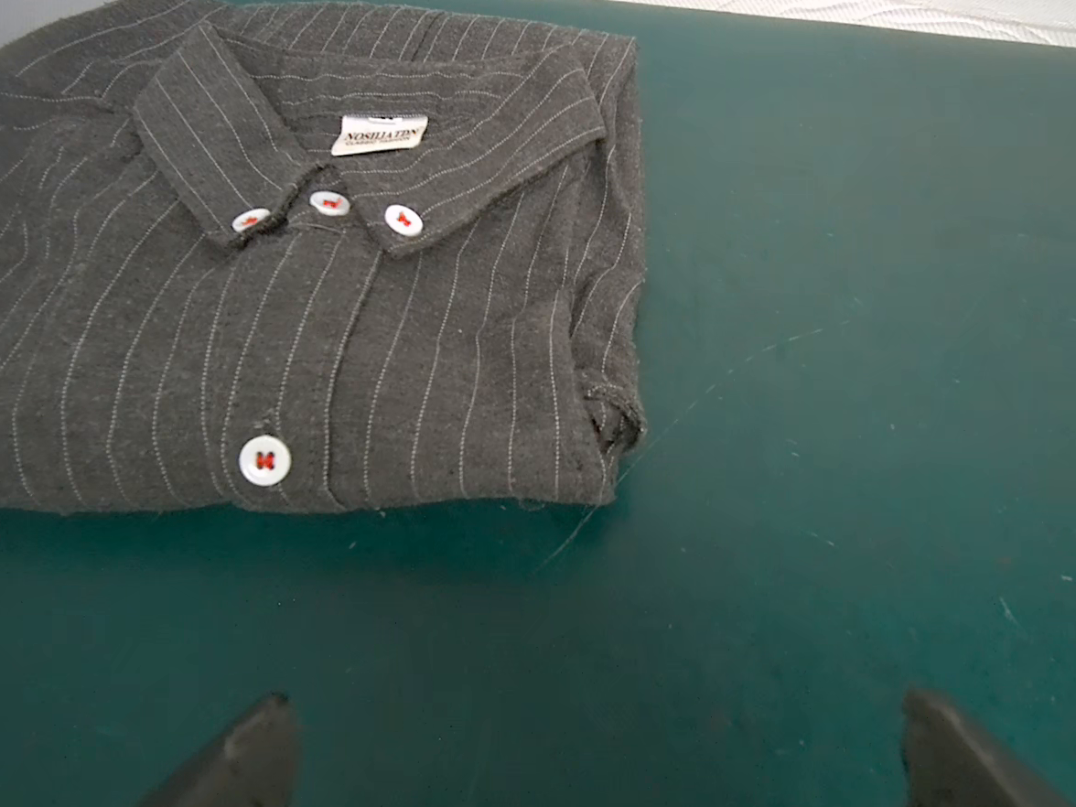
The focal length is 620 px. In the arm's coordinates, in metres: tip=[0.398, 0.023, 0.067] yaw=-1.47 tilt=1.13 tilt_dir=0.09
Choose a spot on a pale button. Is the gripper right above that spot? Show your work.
Pale button: at (263, 457)
Where the gripper would land: (589, 794)
Gap right in the picture ≈ -0.080 m
Gap up in the picture ≈ 0.063 m
Picture right, in the arm's axes = (cos(yaw), sin(yaw)) = (cos(-1.47), sin(-1.47)) = (0.101, -0.995)
Picture up, in the arm's axes = (-sin(yaw), cos(yaw)) = (0.995, 0.101)
Move = gap right * picture right + gap up * picture up = -0.080 * (0.101, -0.995) + 0.063 * (0.995, 0.101) = (0.055, 0.086) m
Goal = tip + move = (0.398, 0.023) + (0.055, 0.086) = (0.453, 0.109) m
Length of the move = sqrt(0.055^2 + 0.086^2) = 0.102 m
Lined up (within 0.02 m)? 0.102 >= 0.02, so no
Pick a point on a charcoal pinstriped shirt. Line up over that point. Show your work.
Charcoal pinstriped shirt: at (19, 324)
Where the gripper would land: (589, 794)
Gap right in the picture ≈ -0.158 m
Gap up in the picture ≈ 0.101 m
Picture right, in the arm's axes = (cos(yaw), sin(yaw)) = (cos(-1.47), sin(-1.47)) = (0.101, -0.995)
Picture up, in the arm's axes = (-sin(yaw), cos(yaw)) = (0.995, 0.101)
Move = gap right * picture right + gap up * picture up = -0.158 * (0.101, -0.995) + 0.101 * (0.995, 0.101) = (0.085, 0.167) m
Goal = tip + move = (0.398, 0.023) + (0.085, 0.167) = (0.483, 0.190) m
Length of the move = sqrt(0.085^2 + 0.167^2) = 0.187 m
Lined up before moving (within 0.02 m)? 0.187 >= 0.02, so no
